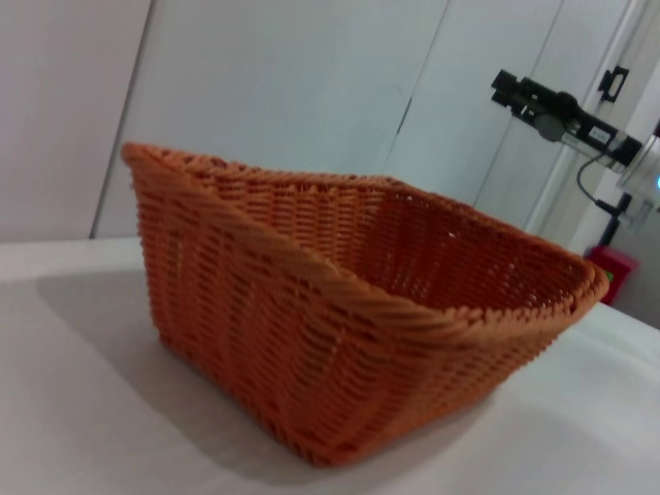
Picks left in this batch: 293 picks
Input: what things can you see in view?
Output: An orange-brown woven basket, part of a black and silver robot arm or similar device, and a blurry red object in the background.
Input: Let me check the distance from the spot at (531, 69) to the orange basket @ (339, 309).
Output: approx. 80.8 centimeters
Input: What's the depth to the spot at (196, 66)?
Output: approx. 49.0 centimeters
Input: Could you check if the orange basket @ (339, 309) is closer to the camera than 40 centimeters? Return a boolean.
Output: true
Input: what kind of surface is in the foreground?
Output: a plain white tabletop
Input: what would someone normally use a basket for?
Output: It's normally used for holding or carrying things like bread, fruit or small household items.
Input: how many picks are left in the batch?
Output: There are 293 picks left in the batch.
